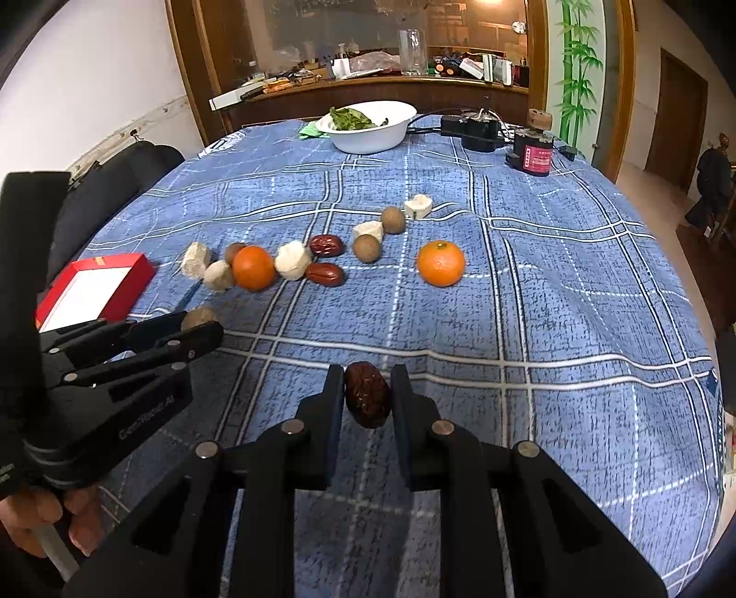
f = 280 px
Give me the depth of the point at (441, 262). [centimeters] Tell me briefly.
16.8 cm or so.
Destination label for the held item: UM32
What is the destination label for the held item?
UM32
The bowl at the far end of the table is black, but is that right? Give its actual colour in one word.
White
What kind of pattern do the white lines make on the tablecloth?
A plaid or checked pattern
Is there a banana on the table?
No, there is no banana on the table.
